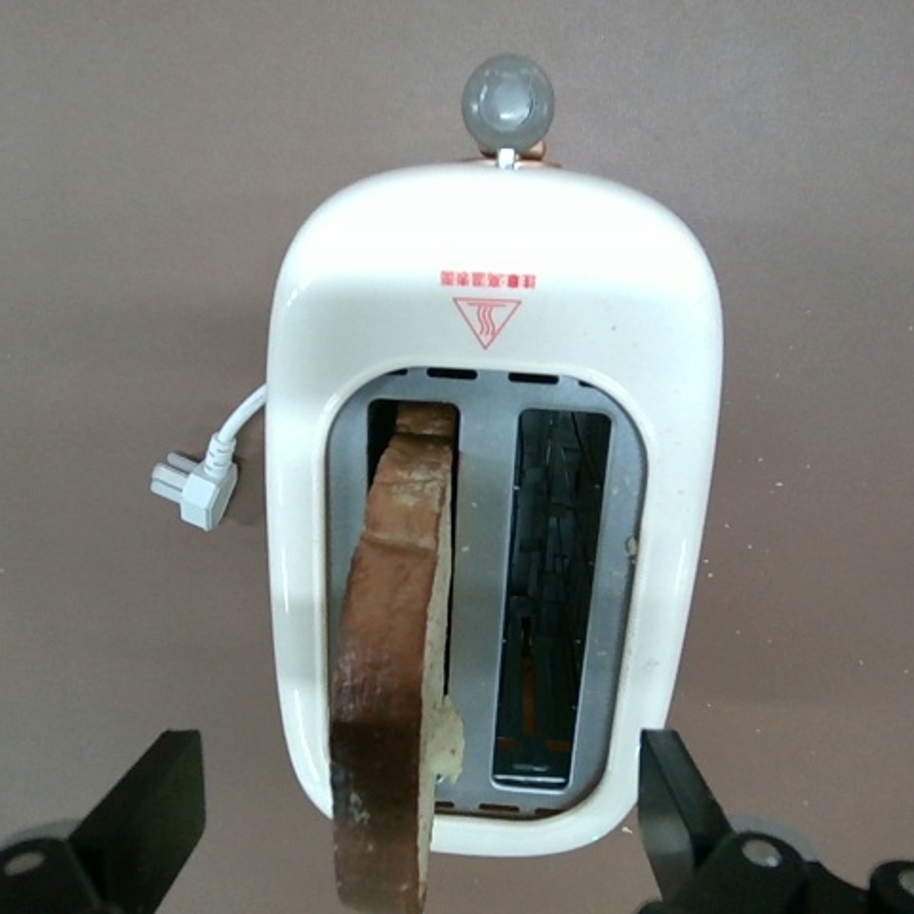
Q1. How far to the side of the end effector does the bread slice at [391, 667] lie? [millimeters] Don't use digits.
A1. Five millimetres left.

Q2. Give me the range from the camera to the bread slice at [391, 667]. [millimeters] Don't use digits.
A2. One hundred forty-seven millimetres.

